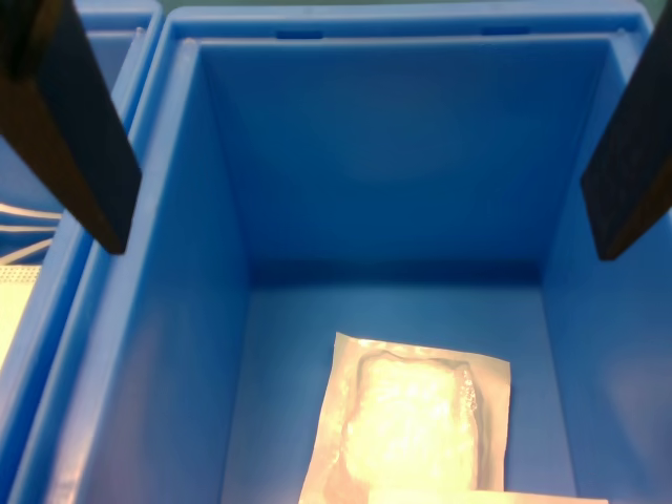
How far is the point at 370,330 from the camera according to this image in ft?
0.90

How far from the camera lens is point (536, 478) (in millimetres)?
234

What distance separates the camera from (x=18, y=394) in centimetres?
13.5

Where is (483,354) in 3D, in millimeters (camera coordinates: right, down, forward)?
(59, 42, 266)

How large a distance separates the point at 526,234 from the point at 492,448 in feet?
0.30

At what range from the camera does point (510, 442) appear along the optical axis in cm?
24.3

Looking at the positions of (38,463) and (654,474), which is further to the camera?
(654,474)

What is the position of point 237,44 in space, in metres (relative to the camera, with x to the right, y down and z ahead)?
(-0.032, -0.066, 0.209)

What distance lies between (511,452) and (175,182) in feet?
0.51

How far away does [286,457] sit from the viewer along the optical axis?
242mm

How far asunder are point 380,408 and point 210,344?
64 mm

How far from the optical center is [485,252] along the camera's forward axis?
0.28 meters

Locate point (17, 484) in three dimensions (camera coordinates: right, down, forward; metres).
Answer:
(-0.060, 0.044, 0.123)

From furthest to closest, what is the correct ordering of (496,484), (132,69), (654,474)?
(496,484) → (132,69) → (654,474)

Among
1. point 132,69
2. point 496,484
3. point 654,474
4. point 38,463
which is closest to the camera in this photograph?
point 38,463

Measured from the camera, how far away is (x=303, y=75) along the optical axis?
21.7cm

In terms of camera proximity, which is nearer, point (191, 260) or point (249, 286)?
point (191, 260)

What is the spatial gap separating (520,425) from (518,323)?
0.04 meters

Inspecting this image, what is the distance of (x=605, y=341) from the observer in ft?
0.69

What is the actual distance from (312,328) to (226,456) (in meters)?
0.06

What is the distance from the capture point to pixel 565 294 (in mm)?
250

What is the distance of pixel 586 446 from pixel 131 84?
0.19m

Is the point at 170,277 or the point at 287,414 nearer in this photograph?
the point at 170,277
